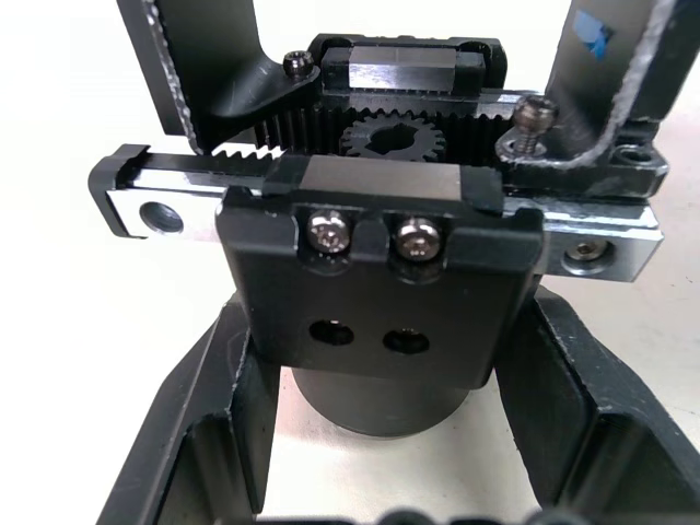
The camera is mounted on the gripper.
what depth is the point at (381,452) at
9.6 centimeters
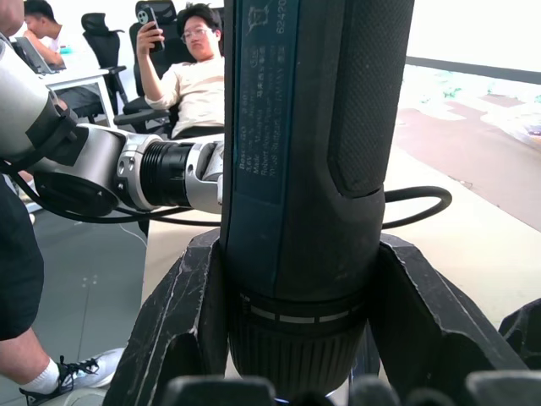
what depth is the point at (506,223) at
34.2 centimeters
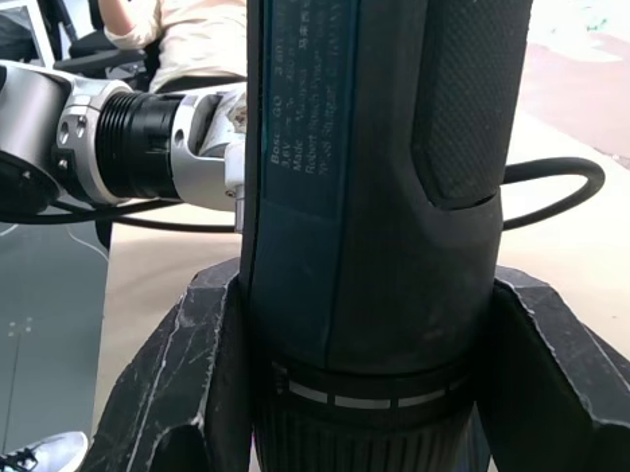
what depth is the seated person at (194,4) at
148.7 centimeters
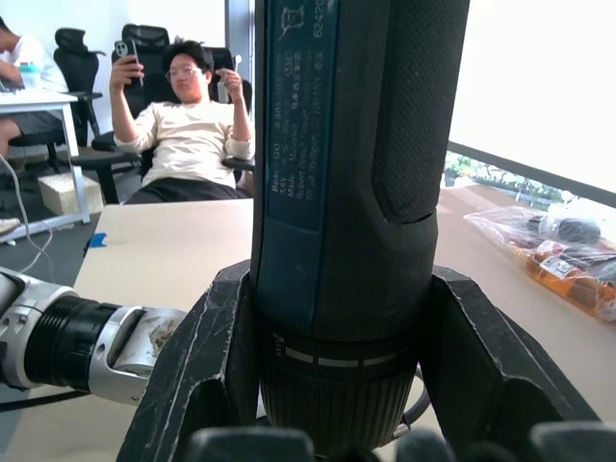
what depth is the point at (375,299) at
6.8 centimeters
